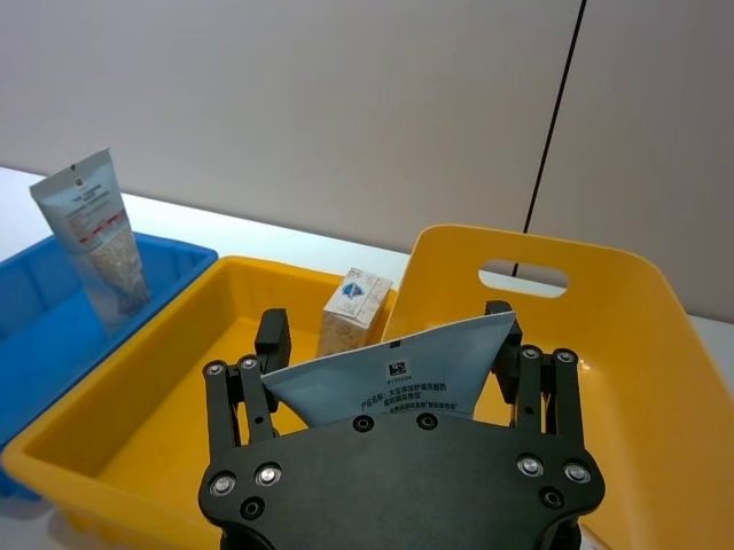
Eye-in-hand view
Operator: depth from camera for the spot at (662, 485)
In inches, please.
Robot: About 11.7 inches
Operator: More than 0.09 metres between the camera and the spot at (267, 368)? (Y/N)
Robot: Y
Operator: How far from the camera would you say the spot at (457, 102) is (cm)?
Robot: About 47.9 centimetres
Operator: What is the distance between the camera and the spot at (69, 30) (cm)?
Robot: About 58.7 centimetres
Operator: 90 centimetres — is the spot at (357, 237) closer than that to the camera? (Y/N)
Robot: Y
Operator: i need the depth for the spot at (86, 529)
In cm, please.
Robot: About 27.7 centimetres
